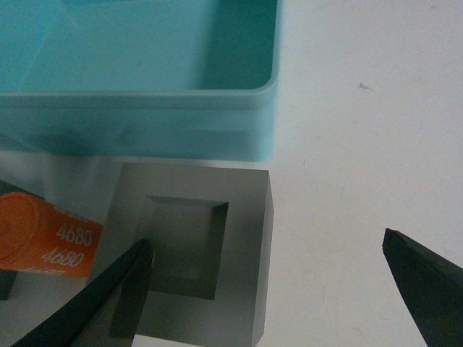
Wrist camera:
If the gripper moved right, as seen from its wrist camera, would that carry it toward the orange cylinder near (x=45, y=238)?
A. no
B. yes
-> A
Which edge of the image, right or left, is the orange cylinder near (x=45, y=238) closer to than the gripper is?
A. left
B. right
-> A
